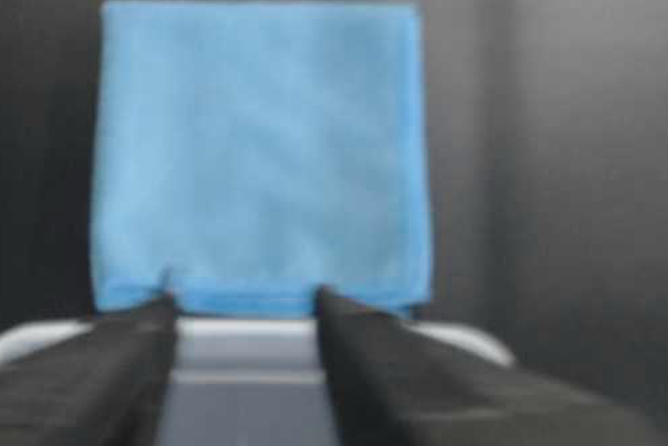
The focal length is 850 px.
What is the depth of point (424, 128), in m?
0.419
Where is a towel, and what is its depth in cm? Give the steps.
Location: (260, 172)
Opposite edges: (96, 156), (425, 160)
Size in pixels = sqrt((425 - 96)^2 + (160 - 156)^2) = 329 px
True size ≈ 15.4 cm
Depth = focal length * true size / size in pixels = 850 * 15.4 / 329 = 39.8 cm
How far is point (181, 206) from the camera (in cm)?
39.2
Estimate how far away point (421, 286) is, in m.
0.389
